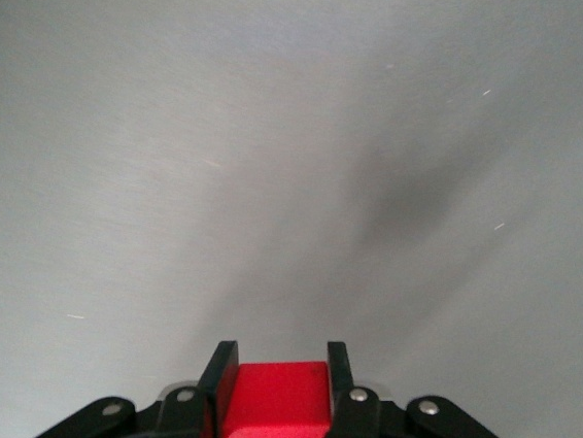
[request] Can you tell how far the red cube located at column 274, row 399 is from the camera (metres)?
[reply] 0.131 metres
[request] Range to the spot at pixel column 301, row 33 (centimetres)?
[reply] 20.1 centimetres
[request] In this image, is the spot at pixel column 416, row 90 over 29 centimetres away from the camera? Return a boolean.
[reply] false
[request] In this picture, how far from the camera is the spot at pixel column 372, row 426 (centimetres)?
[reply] 9.7 centimetres
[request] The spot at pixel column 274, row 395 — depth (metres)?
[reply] 0.132 metres
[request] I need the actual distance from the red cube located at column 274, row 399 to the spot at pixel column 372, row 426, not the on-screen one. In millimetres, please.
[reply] 43 millimetres
